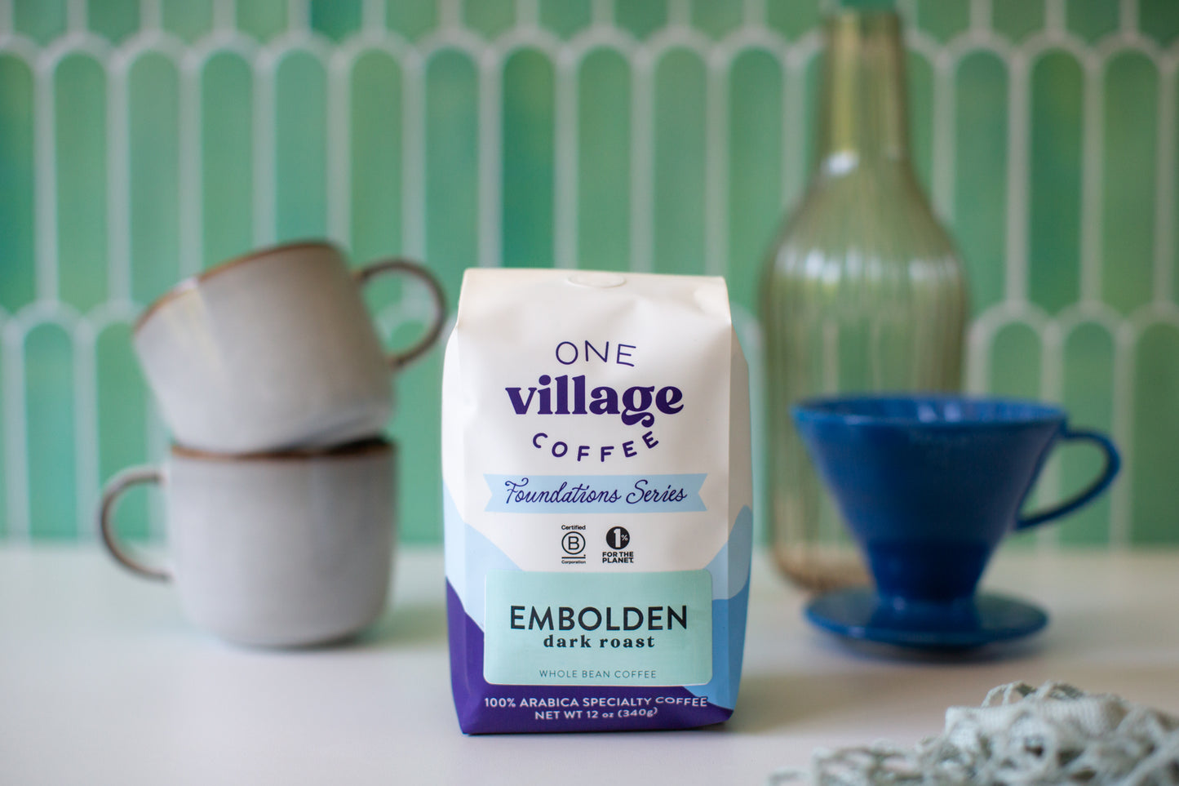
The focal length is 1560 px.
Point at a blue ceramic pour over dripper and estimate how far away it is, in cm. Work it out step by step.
Location: (935, 495)
Endpoints: (813, 606), (1091, 431)
Apparent size = √((1091 − 813)² + (606 − 431)²) = 328 px
True size ≈ 14.4 cm
Depth = focal length × true size / apparent size = 1560 × 14.4 / 328 = 68.5 cm
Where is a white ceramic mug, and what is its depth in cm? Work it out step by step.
Location: (275, 352)
Endpoints: (145, 373), (445, 319)
Apparent size = √((445 − 145)² + (373 − 319)²) = 305 px
True size ≈ 12.9 cm
Depth = focal length × true size / apparent size = 1560 × 12.9 / 305 = 66.0 cm
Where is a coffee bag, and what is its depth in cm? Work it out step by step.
Location: (595, 503)
Endpoints: (591, 273), (598, 730)
Apparent size = √((598 − 591)² + (730 − 273)²) = 457 px
True size ≈ 17.0 cm
Depth = focal length × true size / apparent size = 1560 × 17.0 / 457 = 58.0 cm
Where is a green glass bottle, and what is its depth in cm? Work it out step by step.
Location: (855, 285)
Endpoints: (817, 587), (888, 11)
Apparent size = √((888 − 817)² + (587 − 11)²) = 580 px
True size ≈ 29.5 cm
Depth = focal length × true size / apparent size = 1560 × 29.5 / 580 = 79.3 cm
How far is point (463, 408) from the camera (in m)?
0.582
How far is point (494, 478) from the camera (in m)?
0.581
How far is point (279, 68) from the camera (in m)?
0.877
